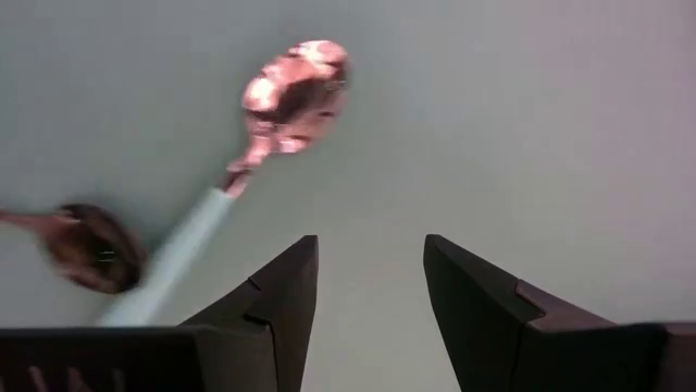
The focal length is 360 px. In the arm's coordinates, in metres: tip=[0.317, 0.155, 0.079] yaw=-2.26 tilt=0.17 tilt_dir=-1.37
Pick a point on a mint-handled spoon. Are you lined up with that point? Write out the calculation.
Mint-handled spoon: at (276, 109)
Where the gripper would land: (349, 195)
Error right in the picture ≈ -0.035 m
Error up in the picture ≈ 0.045 m
Picture right, in the arm's axes = (cos(yaw), sin(yaw)) = (cos(-2.26), sin(-2.26)) = (-0.636, -0.772)
Picture up, in the arm's axes = (-sin(yaw), cos(yaw)) = (0.772, -0.636)
Move = error right × picture right + error up × picture up = -0.035 × (-0.636, -0.772) + 0.045 × (0.772, -0.636) = (0.057, -0.002) m
Goal = tip + move = (0.317, 0.155) + (0.057, -0.002) = (0.374, 0.153) m
Length of the move = √(0.057² + (-0.002)²) = 0.057 m
Lined up (within 0.02 m)? 0.057 ≥ 0.02, so no
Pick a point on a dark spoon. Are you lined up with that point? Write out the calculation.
Dark spoon: at (98, 249)
Where the gripper would land: (349, 195)
Error right in the picture ≈ -0.121 m
Error up in the picture ≈ -0.020 m
Picture right, in the arm's axes = (cos(yaw), sin(yaw)) = (cos(-2.26), sin(-2.26)) = (-0.636, -0.772)
Picture up, in the arm's axes = (-sin(yaw), cos(yaw)) = (0.772, -0.636)
Move = error right × picture right + error up × picture up = -0.121 × (-0.636, -0.772) + (-0.020) × (0.772, -0.636) = (0.062, 0.106) m
Goal = tip + move = (0.317, 0.155) + (0.062, 0.106) = (0.379, 0.261) m
Length of the move = √(0.062² + 0.106²) = 0.123 m
Lined up (within 0.02 m)? 0.123 ≥ 0.02, so no
